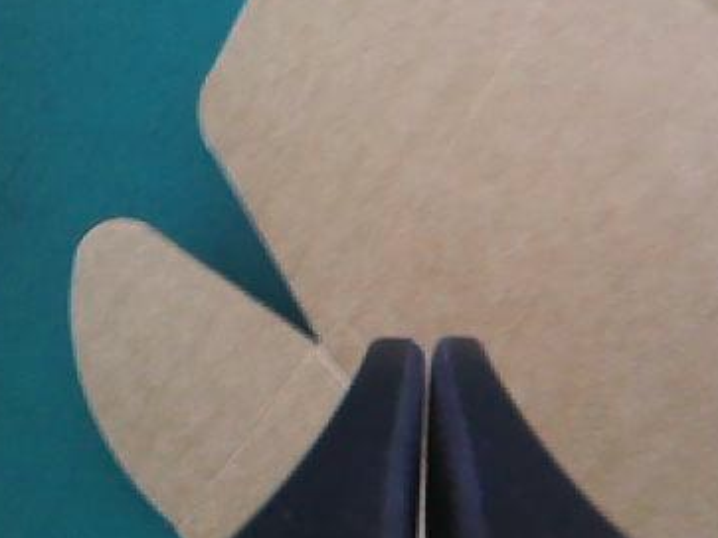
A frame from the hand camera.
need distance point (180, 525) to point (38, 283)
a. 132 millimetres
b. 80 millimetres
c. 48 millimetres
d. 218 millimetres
a
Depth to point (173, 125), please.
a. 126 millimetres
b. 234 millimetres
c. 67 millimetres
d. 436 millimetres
d
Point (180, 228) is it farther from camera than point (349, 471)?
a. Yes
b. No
a
